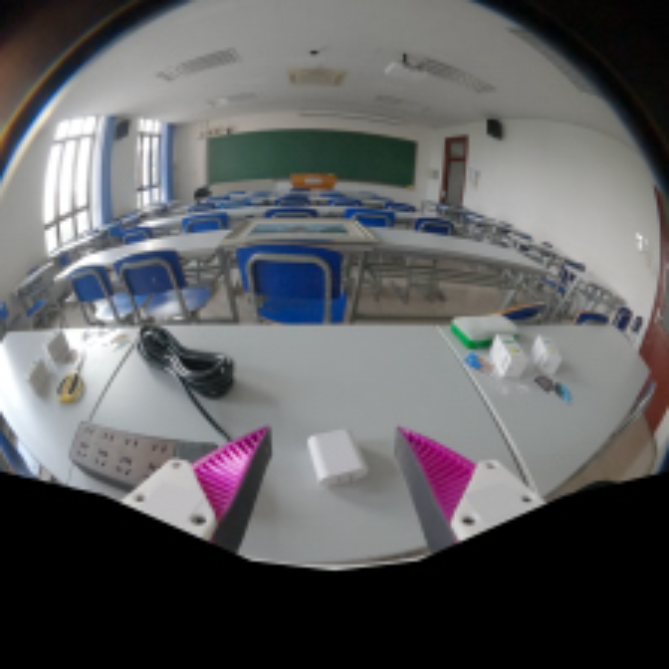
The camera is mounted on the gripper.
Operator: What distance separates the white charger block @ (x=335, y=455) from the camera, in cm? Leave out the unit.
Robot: 24.2
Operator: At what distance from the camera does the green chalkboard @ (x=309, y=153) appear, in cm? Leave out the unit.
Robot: 533.9
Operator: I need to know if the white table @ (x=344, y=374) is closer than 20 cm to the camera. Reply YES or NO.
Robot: NO.
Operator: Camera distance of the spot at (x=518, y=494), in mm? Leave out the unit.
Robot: 63
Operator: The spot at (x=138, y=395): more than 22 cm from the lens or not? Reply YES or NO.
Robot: YES.
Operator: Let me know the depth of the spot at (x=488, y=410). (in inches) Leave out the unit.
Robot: 12.8
